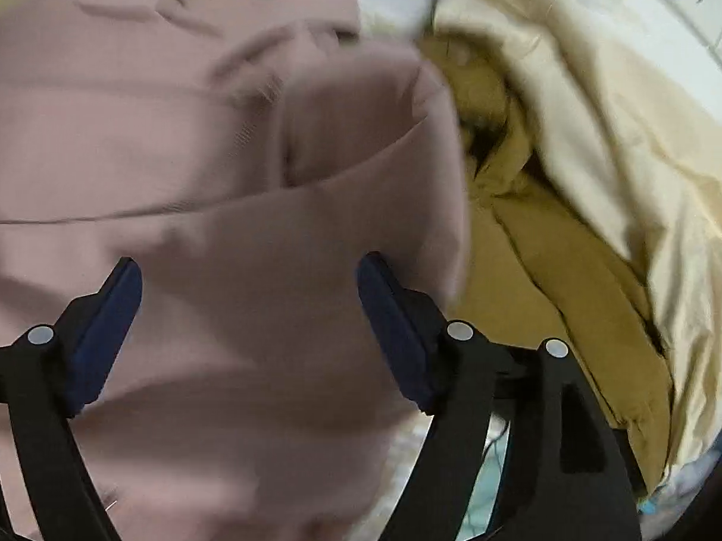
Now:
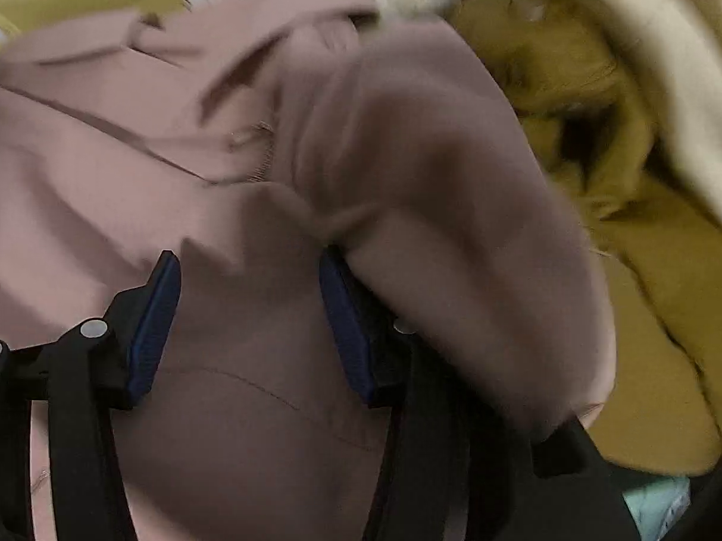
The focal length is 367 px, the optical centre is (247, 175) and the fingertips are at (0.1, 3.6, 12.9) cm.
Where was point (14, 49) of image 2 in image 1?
out of view
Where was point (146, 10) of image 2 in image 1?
out of view
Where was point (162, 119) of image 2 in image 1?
[181, 76]
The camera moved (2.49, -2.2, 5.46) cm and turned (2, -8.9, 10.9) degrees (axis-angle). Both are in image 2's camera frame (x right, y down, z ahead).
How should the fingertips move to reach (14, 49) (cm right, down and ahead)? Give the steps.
Match in image 1: out of view, so can't triangulate
Depth ≈ 23.8 cm
Right of the camera ≈ -18.6 cm
Down from the camera ≈ -10.1 cm
From the fingertips = (right, down, depth) − fingertips = (-18.6, -10.1, 23.8) − (0.1, 3.6, 12.9) = (-18.7, -13.7, 10.9) cm
Would the fingertips close on that exact spot? no
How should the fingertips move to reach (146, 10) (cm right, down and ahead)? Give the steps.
Match in image 1: out of view, so can't triangulate
Depth ≈ 28.0 cm
Right of the camera ≈ -8.6 cm
Down from the camera ≈ -14.0 cm
From the fingertips = (right, down, depth) − fingertips = (-8.6, -14.0, 28.0) − (0.1, 3.6, 12.9) = (-8.7, -17.6, 15.1) cm
Would the fingertips close on that exact spot? no
